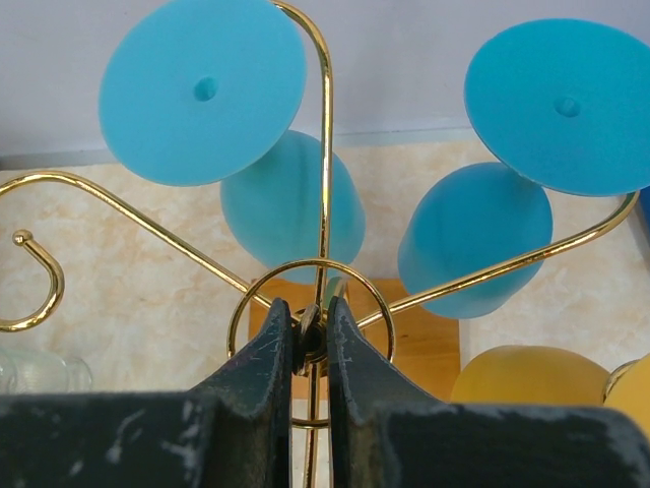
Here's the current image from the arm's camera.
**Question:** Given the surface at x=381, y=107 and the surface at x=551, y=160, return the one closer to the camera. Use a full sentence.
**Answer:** In the depth comparison of the surface at x=381, y=107 and the surface at x=551, y=160, the closer one is the surface at x=551, y=160.

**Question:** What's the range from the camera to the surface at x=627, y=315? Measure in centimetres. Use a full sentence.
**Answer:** The z-distance from the camera to the surface at x=627, y=315 is 44.1 centimeters.

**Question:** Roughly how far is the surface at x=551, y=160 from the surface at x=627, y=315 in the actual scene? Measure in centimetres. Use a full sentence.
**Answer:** The distance of the surface at x=551, y=160 from the surface at x=627, y=315 is about 37.7 centimeters.

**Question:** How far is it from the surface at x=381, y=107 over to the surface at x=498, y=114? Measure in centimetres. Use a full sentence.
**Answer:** Taking depth into account, the surface at x=381, y=107 and the surface at x=498, y=114 are 36.3 centimeters apart.

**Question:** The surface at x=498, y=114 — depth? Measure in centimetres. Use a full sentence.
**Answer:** The estimated depth of the surface at x=498, y=114 from the camera is 16.7 centimeters.

